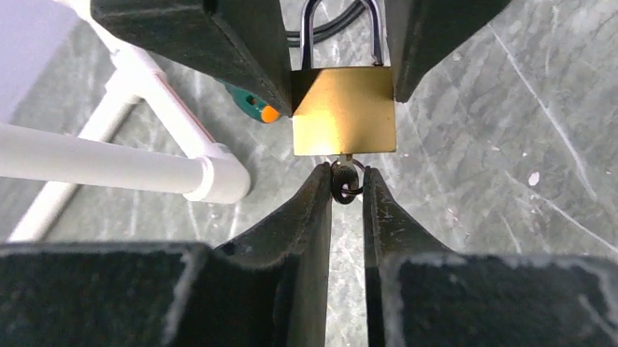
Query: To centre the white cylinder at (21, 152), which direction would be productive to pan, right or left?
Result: left
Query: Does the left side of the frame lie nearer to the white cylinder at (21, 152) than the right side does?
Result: yes
